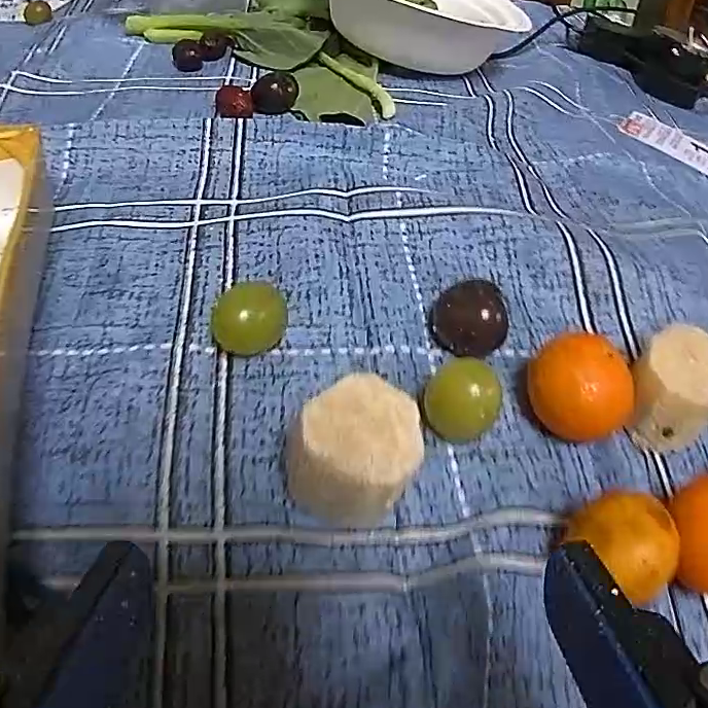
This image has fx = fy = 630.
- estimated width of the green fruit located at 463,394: 23 mm.
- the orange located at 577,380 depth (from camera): 185 mm.
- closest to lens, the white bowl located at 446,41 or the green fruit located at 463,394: The green fruit.
